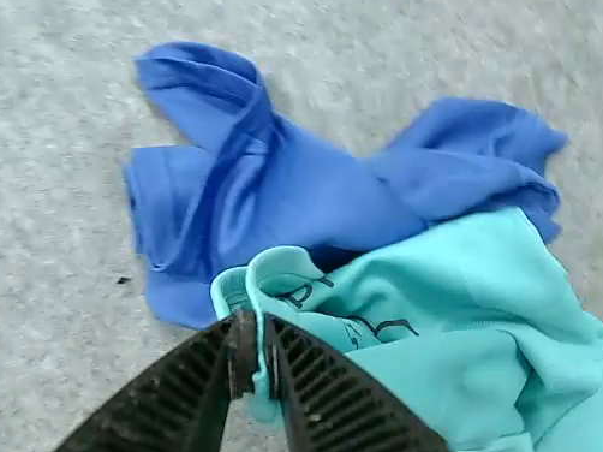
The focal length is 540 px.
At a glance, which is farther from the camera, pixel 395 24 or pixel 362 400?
pixel 395 24

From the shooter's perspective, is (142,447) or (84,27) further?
(84,27)

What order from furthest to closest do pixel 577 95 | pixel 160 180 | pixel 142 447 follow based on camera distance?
pixel 577 95 → pixel 160 180 → pixel 142 447

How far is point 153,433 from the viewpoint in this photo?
0.293 feet

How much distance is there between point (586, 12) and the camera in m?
0.335

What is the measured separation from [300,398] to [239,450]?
8.43 inches

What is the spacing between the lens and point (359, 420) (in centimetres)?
9.3

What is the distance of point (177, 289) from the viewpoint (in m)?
0.272

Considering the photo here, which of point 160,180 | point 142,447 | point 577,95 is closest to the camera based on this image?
point 142,447

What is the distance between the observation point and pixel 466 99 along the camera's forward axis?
0.965 feet

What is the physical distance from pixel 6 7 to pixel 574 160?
328 millimetres

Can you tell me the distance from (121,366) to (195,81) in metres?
0.154

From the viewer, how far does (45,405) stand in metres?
0.280

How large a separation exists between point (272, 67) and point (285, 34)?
0.021 m

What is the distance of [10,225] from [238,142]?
0.424ft

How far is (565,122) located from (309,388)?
288 mm

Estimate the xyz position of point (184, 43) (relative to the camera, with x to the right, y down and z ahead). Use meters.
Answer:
(-0.060, -0.093, 0.279)

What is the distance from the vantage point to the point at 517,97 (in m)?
0.326

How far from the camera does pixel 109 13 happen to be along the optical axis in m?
0.296

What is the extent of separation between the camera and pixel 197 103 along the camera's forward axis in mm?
278

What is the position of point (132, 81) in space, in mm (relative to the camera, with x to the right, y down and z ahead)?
(-91, -78, 294)

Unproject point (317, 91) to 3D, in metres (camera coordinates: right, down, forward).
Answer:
(0.009, -0.075, 0.309)

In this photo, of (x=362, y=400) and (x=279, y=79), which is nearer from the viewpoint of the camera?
(x=362, y=400)
